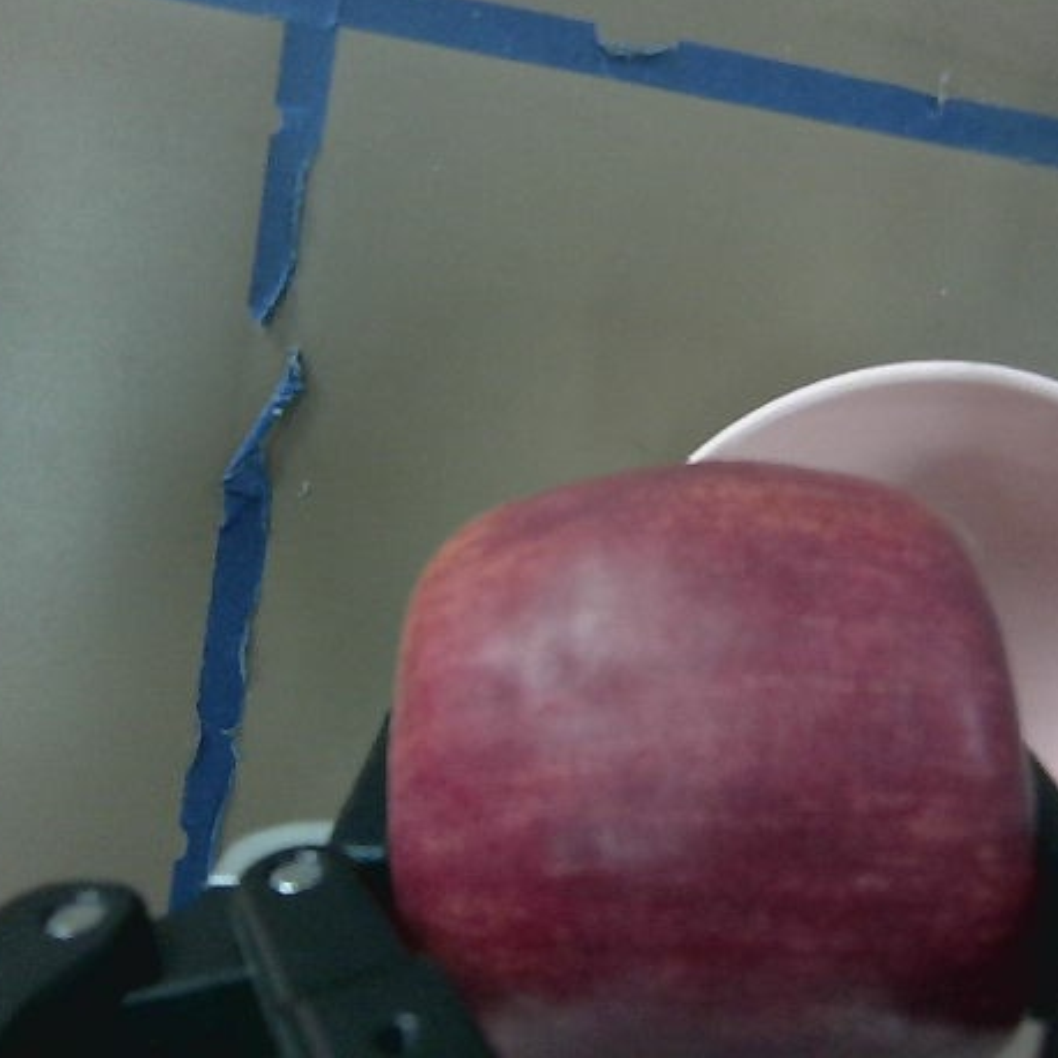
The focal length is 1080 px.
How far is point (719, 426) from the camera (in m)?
0.229
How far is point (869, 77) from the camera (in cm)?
22.0
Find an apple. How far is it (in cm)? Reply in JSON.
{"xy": [710, 768], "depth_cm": 10.5}
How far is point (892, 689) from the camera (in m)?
0.111
